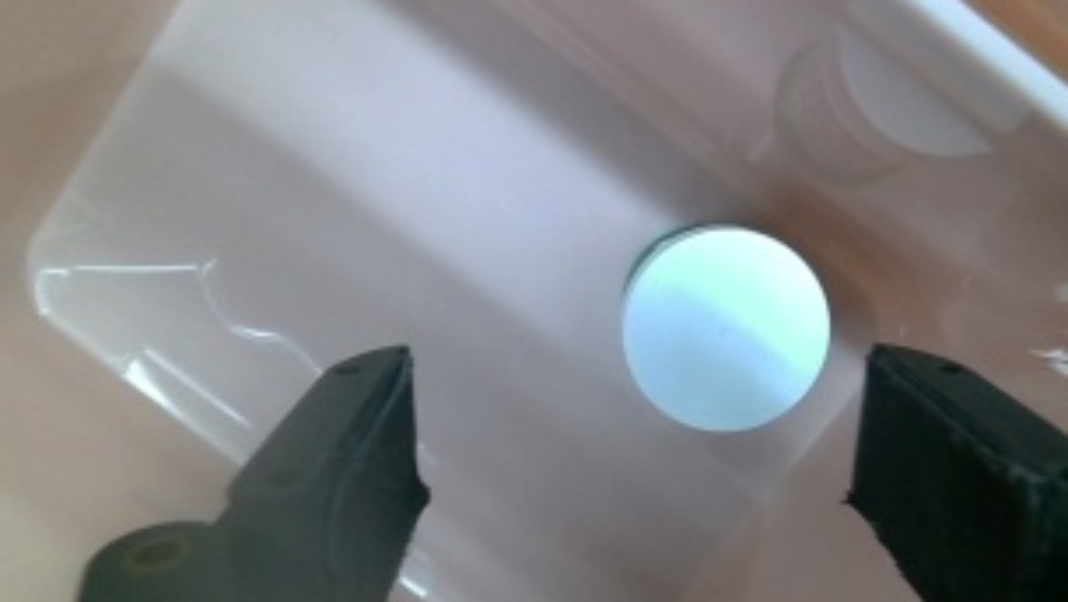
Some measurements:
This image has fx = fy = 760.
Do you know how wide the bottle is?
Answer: ~41 mm
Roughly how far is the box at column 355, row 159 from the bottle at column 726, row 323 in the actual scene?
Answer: ~112 mm
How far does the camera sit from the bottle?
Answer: ~151 mm
